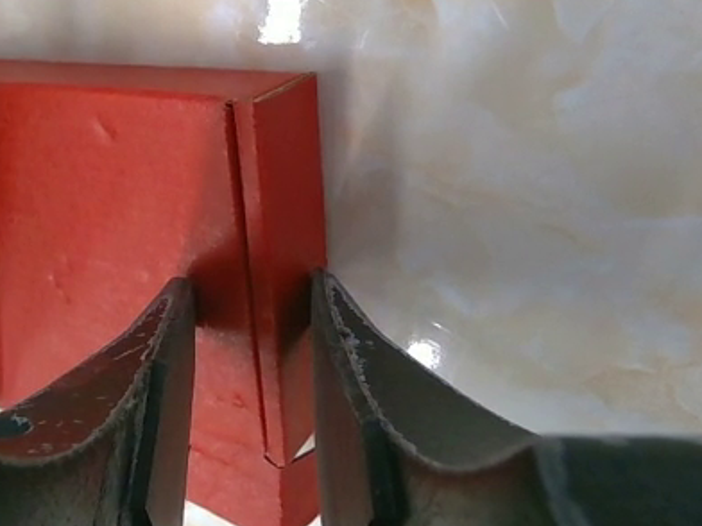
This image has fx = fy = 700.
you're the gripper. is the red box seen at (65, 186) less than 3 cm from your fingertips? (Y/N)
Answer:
N
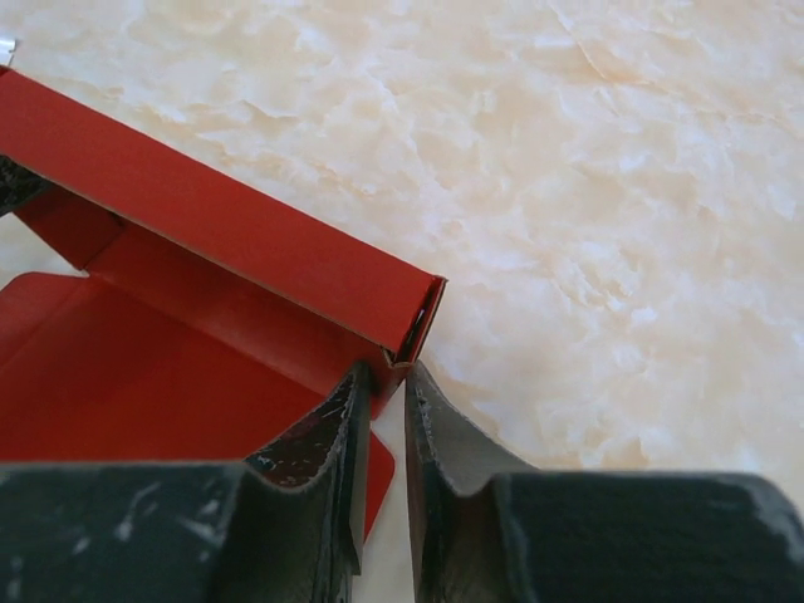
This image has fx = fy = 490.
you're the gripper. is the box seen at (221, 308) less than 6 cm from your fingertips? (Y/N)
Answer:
N
